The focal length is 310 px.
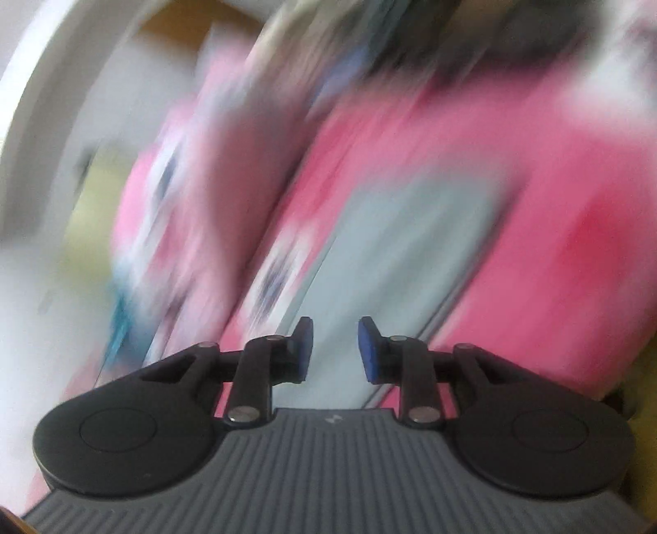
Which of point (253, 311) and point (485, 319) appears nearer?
point (485, 319)

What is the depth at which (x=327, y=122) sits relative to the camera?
690 millimetres

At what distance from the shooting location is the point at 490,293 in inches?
6.28

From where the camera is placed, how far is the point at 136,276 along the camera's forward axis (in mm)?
819

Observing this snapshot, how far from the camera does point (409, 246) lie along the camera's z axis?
0.24m

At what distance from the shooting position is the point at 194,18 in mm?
1797

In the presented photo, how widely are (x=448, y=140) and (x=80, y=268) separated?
2.71m

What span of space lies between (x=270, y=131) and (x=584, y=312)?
69.1 centimetres

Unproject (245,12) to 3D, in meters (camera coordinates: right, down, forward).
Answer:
(-0.777, -2.150, 2.005)

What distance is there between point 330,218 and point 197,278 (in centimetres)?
49.0

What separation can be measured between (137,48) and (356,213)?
2855mm

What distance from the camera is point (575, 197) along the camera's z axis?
0.13 meters

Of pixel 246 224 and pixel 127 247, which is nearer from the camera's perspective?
pixel 246 224

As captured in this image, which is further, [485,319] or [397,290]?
[397,290]

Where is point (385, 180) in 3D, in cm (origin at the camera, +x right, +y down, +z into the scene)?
(5.7, -8.2, 32.8)

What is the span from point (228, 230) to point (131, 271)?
0.48 meters

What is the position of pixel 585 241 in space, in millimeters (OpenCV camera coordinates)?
(126, -7, 115)

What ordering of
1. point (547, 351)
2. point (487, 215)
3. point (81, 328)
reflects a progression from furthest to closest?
point (81, 328)
point (487, 215)
point (547, 351)

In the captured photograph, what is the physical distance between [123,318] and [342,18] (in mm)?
1072

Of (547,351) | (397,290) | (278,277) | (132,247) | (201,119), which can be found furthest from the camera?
(132,247)

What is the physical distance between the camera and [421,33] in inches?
8.24

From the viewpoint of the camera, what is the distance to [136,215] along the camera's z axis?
2.634 feet

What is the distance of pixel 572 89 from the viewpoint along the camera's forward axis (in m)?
0.14
